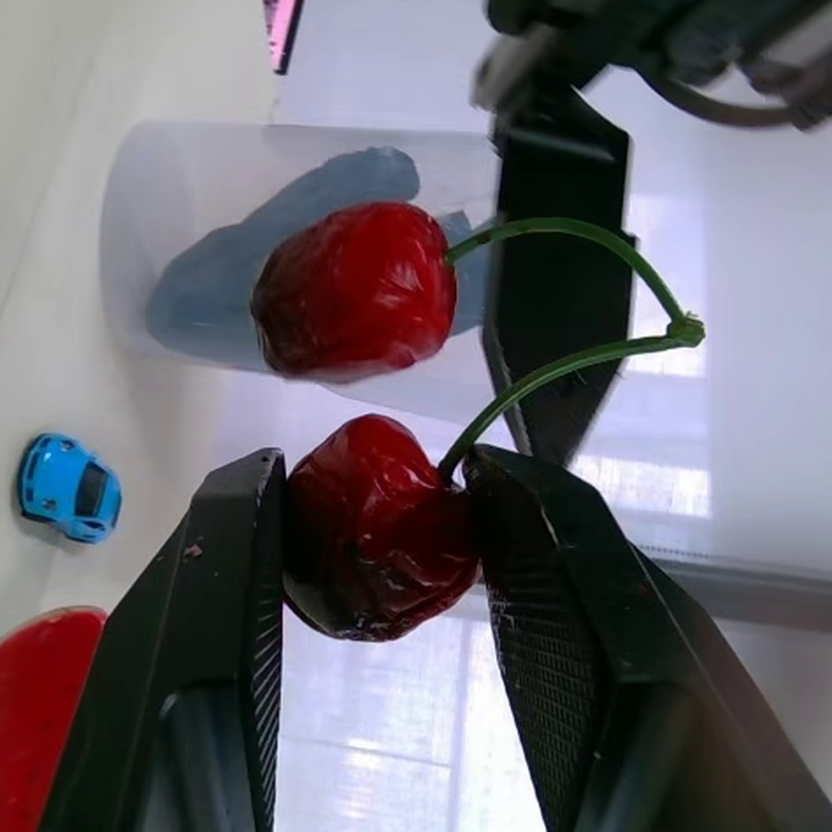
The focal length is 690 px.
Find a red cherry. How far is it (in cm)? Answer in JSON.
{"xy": [355, 294], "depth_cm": 9.4}
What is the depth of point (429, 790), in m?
0.672
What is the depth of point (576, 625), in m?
0.063
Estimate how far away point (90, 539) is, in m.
0.386
